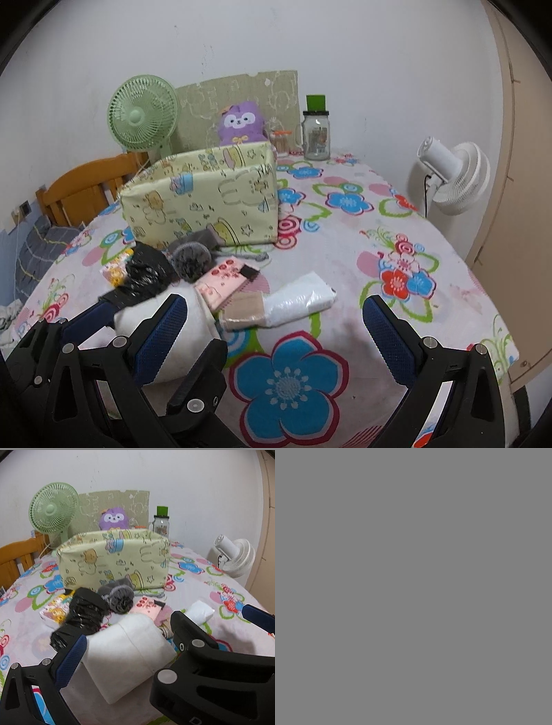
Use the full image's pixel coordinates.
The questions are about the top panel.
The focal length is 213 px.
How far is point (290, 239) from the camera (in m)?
0.263
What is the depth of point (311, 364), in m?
0.134
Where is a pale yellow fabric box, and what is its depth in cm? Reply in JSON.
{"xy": [203, 203], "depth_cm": 22.0}
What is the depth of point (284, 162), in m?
0.546
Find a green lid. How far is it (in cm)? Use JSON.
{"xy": [315, 103], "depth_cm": 46.7}
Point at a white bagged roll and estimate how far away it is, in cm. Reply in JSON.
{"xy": [300, 303], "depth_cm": 16.3}
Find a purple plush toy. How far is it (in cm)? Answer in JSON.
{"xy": [242, 121], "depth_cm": 53.0}
